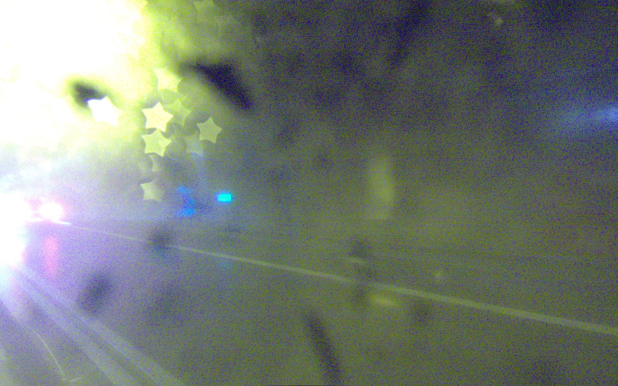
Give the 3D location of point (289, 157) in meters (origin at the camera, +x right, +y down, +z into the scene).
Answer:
(-0.54, -1.28, 12.22)

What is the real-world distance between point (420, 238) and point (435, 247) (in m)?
0.50

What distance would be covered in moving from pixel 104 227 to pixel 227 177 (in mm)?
7112

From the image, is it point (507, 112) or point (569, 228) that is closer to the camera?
point (569, 228)

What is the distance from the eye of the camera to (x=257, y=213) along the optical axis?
13431 mm

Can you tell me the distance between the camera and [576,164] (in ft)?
22.1

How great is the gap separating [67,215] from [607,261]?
16.2m

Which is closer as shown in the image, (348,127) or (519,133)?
(519,133)

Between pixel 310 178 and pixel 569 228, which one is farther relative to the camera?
pixel 310 178

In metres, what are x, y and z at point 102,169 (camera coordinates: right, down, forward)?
(-11.83, -1.31, 18.81)

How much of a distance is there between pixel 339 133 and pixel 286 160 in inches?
104

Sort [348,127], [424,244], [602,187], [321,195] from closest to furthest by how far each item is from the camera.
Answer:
[602,187], [424,244], [348,127], [321,195]

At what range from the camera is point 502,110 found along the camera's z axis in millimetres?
7542

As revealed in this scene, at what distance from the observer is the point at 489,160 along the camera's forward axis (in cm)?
784

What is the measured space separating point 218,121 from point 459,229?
1050 cm

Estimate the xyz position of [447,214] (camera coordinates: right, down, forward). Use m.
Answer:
(3.75, 0.56, 8.40)

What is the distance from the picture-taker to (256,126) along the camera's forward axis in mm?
12902

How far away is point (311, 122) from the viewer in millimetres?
11205

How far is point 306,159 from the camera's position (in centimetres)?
1168

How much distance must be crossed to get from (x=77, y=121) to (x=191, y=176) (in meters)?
5.63

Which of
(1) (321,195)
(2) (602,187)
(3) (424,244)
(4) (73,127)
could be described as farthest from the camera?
(4) (73,127)

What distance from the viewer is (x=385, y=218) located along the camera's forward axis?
949 centimetres

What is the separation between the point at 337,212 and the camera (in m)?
10.7
